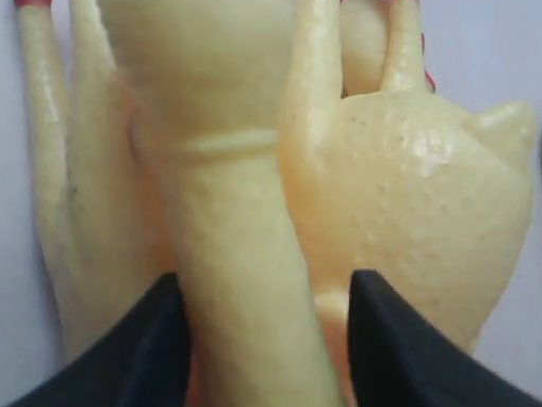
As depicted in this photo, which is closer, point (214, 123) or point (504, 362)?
point (214, 123)

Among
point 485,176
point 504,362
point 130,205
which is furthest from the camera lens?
point 504,362

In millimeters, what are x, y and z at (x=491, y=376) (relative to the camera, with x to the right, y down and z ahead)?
(32, 25, 78)

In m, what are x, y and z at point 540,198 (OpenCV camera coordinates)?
(0.148, -0.003, 0.291)

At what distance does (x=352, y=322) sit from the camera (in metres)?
0.113

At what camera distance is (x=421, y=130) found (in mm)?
141

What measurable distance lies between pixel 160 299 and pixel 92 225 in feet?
0.113

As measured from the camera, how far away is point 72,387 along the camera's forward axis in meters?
0.075

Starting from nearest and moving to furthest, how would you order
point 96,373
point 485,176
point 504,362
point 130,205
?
point 96,373
point 130,205
point 485,176
point 504,362

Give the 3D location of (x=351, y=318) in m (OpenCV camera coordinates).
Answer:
(0.017, 0.024, 0.114)

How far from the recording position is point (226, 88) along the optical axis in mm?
81

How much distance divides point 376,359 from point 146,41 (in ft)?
0.221

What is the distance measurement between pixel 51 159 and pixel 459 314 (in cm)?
13.4

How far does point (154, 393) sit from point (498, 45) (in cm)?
28.7

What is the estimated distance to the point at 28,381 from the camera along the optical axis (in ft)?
0.617

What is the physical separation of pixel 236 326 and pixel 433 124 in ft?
0.274

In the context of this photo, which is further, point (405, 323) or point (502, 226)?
point (502, 226)

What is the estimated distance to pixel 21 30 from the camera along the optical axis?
189 mm

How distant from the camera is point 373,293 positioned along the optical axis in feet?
0.340

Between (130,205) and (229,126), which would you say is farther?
(130,205)

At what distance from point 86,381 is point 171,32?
5.1cm

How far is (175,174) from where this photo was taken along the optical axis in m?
0.089

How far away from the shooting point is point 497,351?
0.262 m
